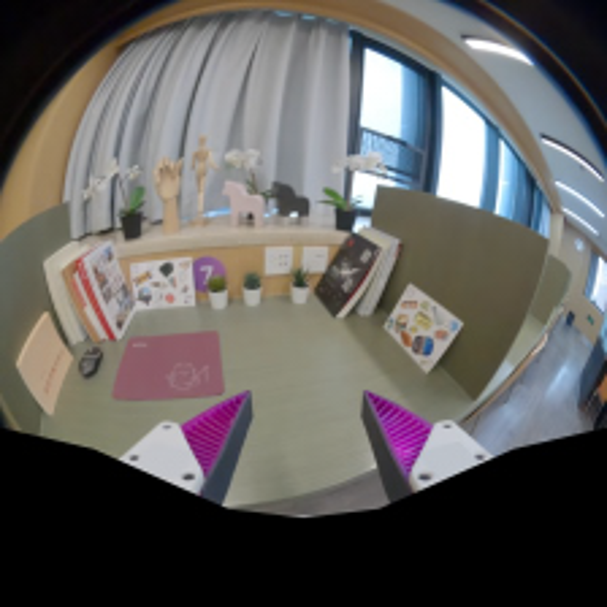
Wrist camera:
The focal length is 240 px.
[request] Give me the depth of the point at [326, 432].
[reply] Depth: 37 centimeters.
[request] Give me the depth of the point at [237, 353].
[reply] Depth: 53 centimeters.
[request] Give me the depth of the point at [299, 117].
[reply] Depth: 83 centimeters.
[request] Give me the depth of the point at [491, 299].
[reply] Depth: 37 centimeters.
